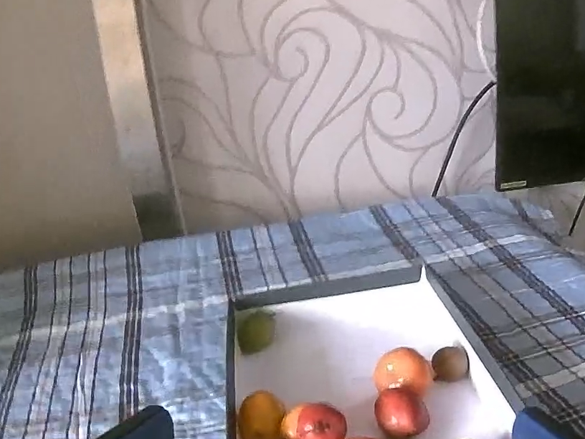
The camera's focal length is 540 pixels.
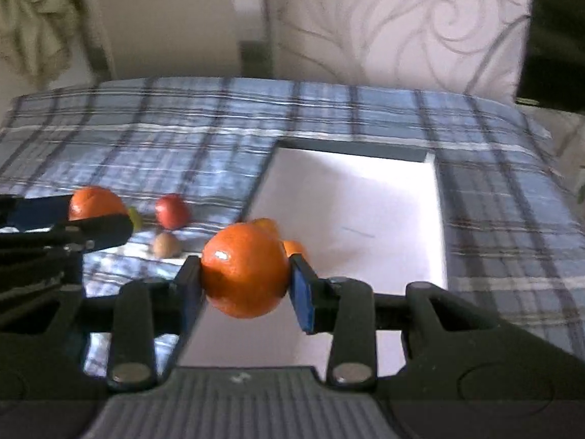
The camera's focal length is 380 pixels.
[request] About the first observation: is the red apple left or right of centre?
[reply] right
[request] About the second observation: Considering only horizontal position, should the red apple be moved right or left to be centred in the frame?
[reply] right
